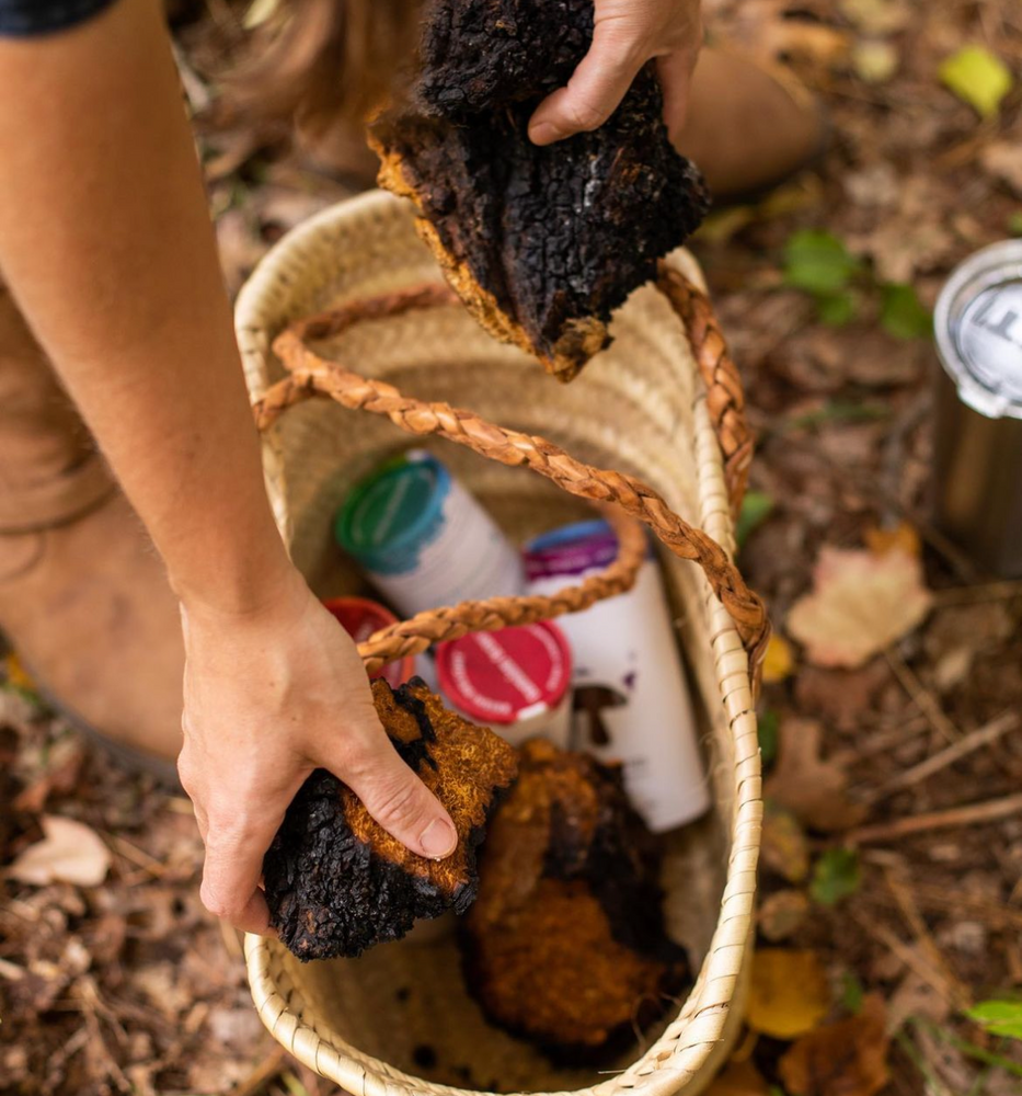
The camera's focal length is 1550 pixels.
<question>Depth to the white cylindrical tube seen at (626, 677), please.</question>
<answer>I'd estimate 857 millimetres.</answer>
<question>Depth to the tea container with teal lid seen at (426, 537), please.</question>
<answer>I'd estimate 869 millimetres.</answer>
<question>Depth to the braided basket handle seen at (512, 452), please.</question>
<answer>I'd estimate 693 millimetres.</answer>
